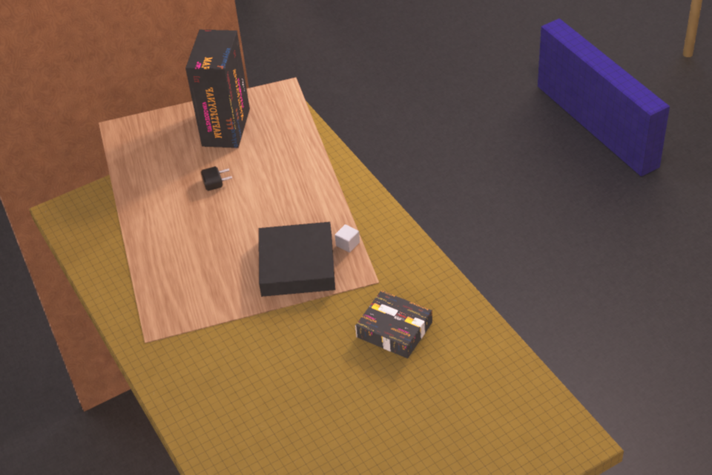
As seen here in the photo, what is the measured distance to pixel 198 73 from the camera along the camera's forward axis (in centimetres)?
189.9

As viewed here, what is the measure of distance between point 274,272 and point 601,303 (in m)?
1.29

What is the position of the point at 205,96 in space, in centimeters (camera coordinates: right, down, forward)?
(-24.3, -22.6, 193.4)

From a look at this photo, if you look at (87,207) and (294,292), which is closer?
(294,292)

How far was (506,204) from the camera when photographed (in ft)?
10.17

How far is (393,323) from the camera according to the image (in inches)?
66.63

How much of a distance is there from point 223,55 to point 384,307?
0.50 meters

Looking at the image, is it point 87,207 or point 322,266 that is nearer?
point 322,266

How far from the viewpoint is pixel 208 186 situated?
6.319 ft

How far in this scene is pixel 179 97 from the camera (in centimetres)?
231.1

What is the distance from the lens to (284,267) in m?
1.77

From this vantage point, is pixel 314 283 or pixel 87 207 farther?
pixel 87 207

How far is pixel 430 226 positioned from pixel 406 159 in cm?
26.3

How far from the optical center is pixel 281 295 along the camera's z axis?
1.78m

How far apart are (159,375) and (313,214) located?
369mm

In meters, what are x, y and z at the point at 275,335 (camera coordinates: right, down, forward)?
(-0.116, 0.140, 1.728)

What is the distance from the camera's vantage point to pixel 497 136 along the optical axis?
3.28 m

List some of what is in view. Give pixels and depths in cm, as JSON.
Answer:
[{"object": "block", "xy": [347, 238], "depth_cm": 181.2}]
